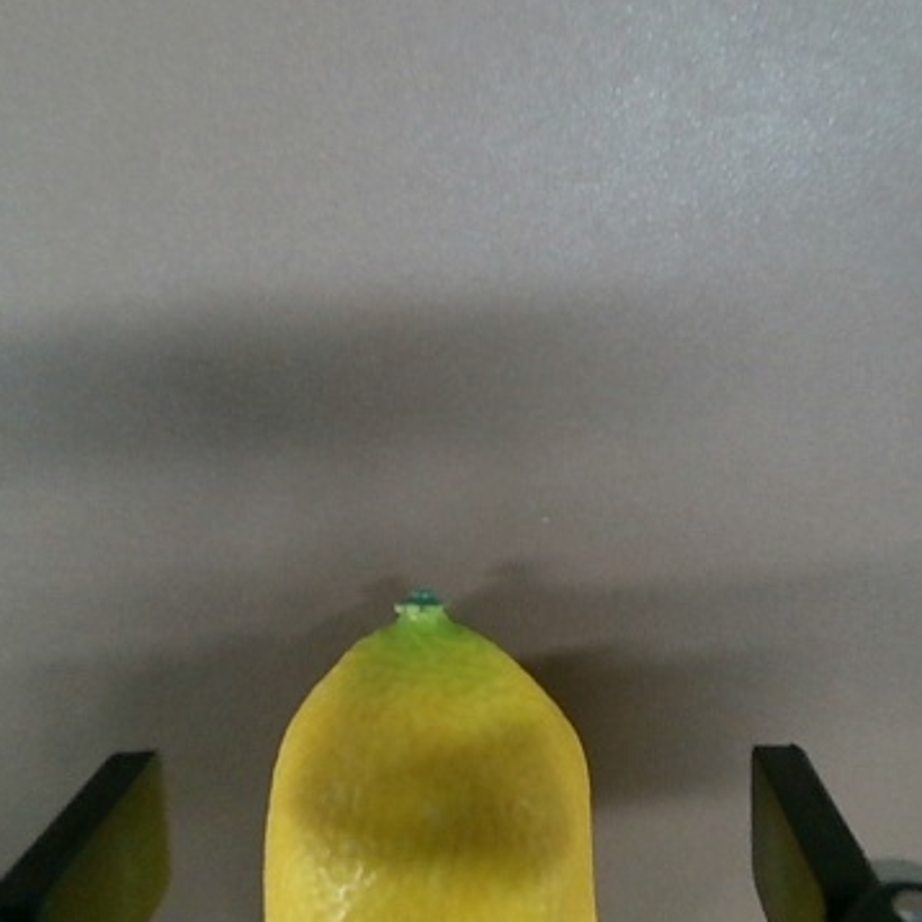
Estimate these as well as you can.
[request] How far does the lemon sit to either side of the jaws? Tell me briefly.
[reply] About 0.5 centimetres to the left, I think.
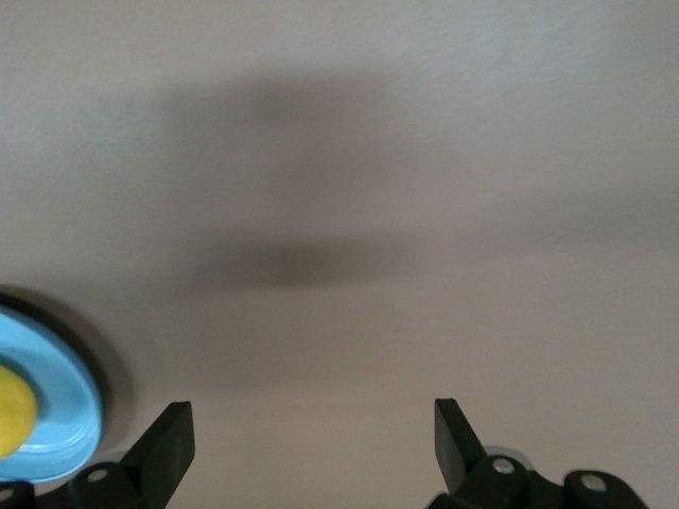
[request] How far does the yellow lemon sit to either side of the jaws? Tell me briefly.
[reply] About 25.7 centimetres to the left, I think.
